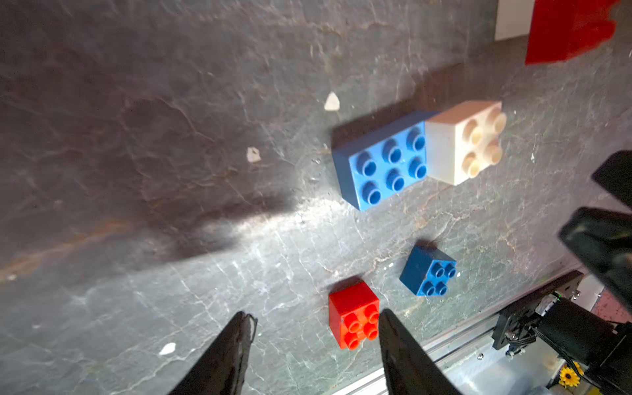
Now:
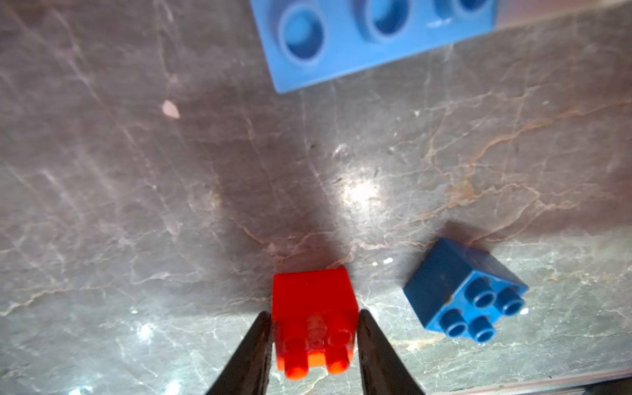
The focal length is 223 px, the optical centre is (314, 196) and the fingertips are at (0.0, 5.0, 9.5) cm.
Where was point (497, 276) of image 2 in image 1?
[443, 260]
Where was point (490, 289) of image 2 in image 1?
[441, 267]
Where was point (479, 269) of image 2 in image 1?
[434, 258]
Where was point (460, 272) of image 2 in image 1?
[427, 262]
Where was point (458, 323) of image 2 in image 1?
[430, 288]
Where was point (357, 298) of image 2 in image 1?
[378, 294]
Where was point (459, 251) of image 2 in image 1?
[423, 251]
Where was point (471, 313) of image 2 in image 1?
[435, 281]
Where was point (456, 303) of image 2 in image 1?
[428, 278]
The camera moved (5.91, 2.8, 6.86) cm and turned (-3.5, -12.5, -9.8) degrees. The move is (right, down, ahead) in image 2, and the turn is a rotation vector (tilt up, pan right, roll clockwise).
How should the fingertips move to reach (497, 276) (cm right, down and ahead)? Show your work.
Match in image 1: (443, 260)
Lens distortion: small
Without the rotation = (443, 260) rotated by (3.5, 12.5, 9.8) degrees = (500, 283)
Disparity in y = 283 − 276 = 7 px, too small to triangulate
Depth by eye ≈ 8.4 cm
Right of the camera ≈ 6.9 cm
Down from the camera ≈ 2.8 cm
Offset = (right, down, depth) − fingertips = (6.9, 2.8, 8.4) − (0.0, 5.0, 9.5) = (6.9, -2.2, -1.1) cm
Is that point where the fingertips would close? no
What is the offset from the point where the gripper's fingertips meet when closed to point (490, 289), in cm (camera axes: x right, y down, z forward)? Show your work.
Match in image 1: (441, 267)
Lens distortion: small
Without the rotation = (441, 267) rotated by (3.5, 12.5, 9.8) degrees = (496, 290)
Disparity in x = 496 − 490 = 6 px, too small to triangulate
Depth by eye ≈ 8.0 cm
Right of the camera ≈ 6.3 cm
Down from the camera ≈ 3.1 cm
Offset = (right, down, depth) − fingertips = (6.3, 3.1, 8.0) − (0.0, 5.0, 9.5) = (6.3, -1.9, -1.5) cm
Is that point where the fingertips would close? no
